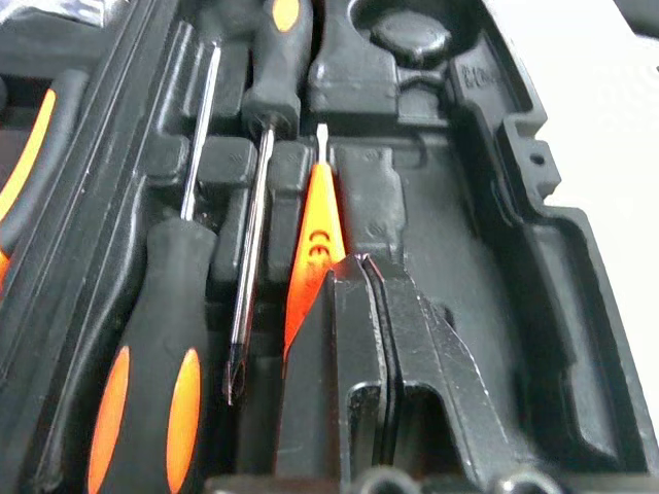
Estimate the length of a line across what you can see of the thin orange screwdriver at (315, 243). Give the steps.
Real span ≈ 1.3 cm
Opposite edges: (298, 240), (344, 248)
Apparent span = √((344 - 298)² + (248 - 240)²) = 47 px
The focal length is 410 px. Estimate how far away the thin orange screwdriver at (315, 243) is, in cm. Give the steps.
Distance = focal length × real span / apparent span = 410 × 1.3 / 47 = 11.3 cm
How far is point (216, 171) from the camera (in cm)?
12.4
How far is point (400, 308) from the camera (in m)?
0.069
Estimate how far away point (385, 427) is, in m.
0.060
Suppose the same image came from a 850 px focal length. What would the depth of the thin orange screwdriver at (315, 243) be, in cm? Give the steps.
Distance = focal length × real span / apparent span = 850 × 1.3 / 47 = 23.5 cm
